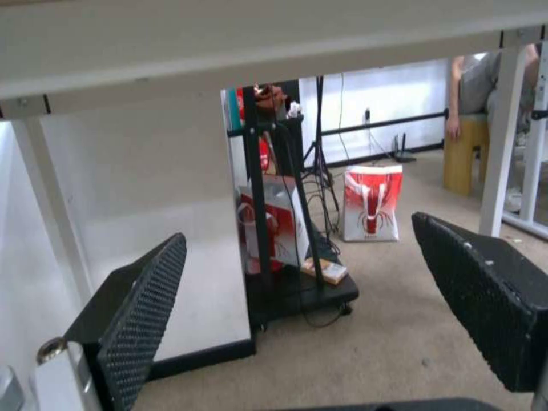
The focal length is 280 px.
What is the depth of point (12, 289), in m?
0.801
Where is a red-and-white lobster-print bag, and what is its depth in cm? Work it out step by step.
Pixel: (371, 187)
Opposite edges: (344, 202), (397, 203)
Apparent size = √((397 - 344)² + (203 - 202)²) = 53 px
Real size ≈ 26.7 cm
Depth = focal length · real size / apparent size = 280 · 26.7 / 53 = 141.1 cm
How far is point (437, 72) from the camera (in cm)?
302.7
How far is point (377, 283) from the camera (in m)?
1.202
